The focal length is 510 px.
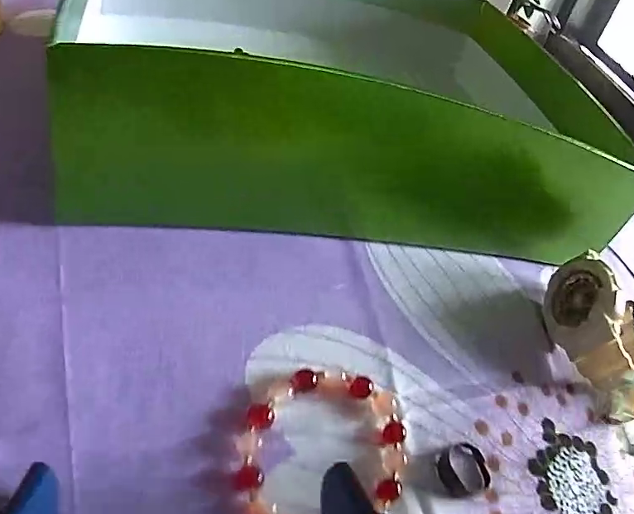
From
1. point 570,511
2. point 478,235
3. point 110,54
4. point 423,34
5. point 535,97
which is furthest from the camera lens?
point 423,34

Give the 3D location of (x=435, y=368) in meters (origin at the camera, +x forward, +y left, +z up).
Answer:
(0.182, -0.045, -0.039)

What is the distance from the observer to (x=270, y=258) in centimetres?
18.9

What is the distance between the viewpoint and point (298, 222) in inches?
7.74

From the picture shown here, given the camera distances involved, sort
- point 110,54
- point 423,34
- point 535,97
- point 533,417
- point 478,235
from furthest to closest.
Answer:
point 423,34 → point 535,97 → point 478,235 → point 533,417 → point 110,54

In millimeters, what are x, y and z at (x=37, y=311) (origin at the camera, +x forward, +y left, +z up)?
(141, 87, -15)

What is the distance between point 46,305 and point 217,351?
57 millimetres

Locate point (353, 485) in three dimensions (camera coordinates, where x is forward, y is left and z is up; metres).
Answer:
(0.102, -0.010, -0.048)

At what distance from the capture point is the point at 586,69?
242.9cm

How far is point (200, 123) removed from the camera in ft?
0.49

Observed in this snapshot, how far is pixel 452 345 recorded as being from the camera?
19.3 centimetres

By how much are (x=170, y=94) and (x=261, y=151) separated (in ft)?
0.12

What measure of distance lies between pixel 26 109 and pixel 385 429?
8.19 inches

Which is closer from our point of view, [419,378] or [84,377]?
[84,377]

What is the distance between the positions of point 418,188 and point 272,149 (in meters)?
0.06

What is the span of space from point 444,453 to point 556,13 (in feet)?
10.14

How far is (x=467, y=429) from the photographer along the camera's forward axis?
0.555ft

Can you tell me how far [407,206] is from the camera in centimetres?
20.1

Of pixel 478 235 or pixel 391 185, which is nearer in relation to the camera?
pixel 391 185

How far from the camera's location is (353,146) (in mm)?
171

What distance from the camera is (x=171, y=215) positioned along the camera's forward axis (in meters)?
0.18

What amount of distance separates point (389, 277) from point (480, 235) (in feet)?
0.18

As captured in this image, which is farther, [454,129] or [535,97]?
[535,97]
